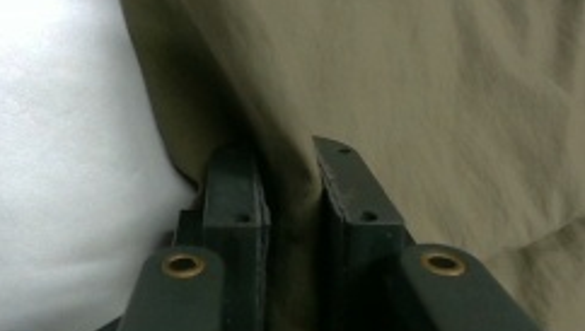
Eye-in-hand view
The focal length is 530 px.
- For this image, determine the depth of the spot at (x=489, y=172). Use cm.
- 14.8 cm.
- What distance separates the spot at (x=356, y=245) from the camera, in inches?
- It's about 3.0 in away.
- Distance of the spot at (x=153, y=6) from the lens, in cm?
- Close to 8.3 cm.
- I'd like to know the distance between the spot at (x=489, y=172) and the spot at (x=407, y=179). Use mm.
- Around 36 mm, point to point.
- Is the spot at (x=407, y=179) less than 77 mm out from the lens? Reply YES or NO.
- NO
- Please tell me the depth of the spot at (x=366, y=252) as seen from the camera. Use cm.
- I'd say 7.6 cm.
